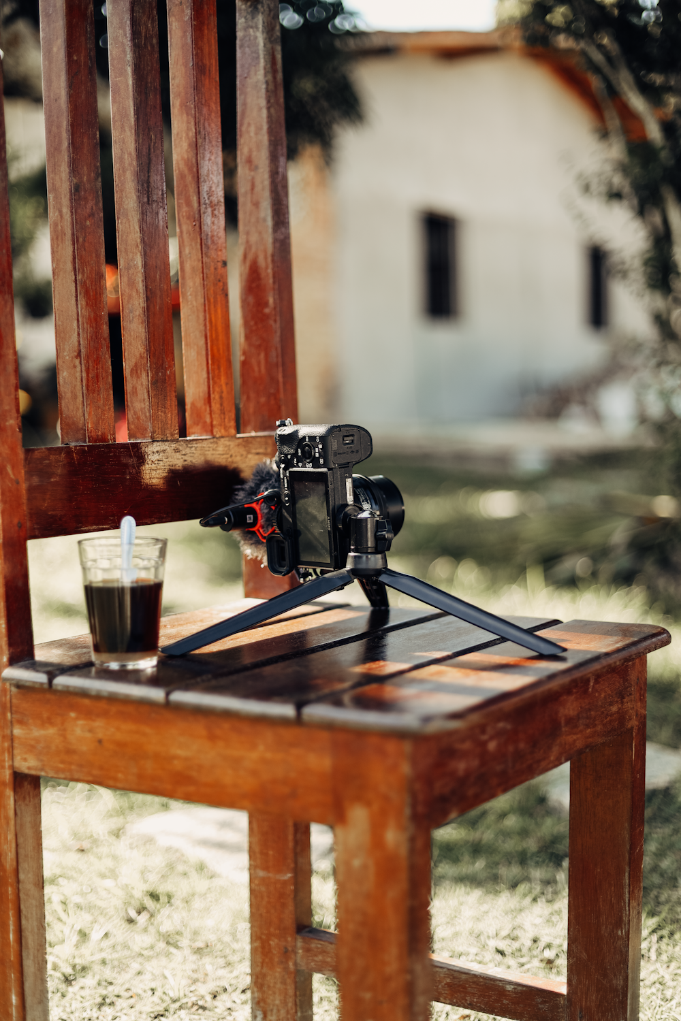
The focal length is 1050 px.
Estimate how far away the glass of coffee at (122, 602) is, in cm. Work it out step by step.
Opposite edges: (118, 538), (118, 668)
Actual size across the line of sight ≈ 12.6 cm
Apparent size = 668 - 538 = 130 px
Distance = focal length · actual size / apparent size = 1050 · 12.6 / 130 = 101.8 cm
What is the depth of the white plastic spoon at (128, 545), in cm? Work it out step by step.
Opposite edges: (128, 515), (129, 582)
Actual size across the line of sight ≈ 6.4 cm
Apparent size = √((129 - 128)² + (582 - 515)²) = 67 px
Distance = focal length · actual size / apparent size = 1050 · 6.4 / 67 = 100.3 cm
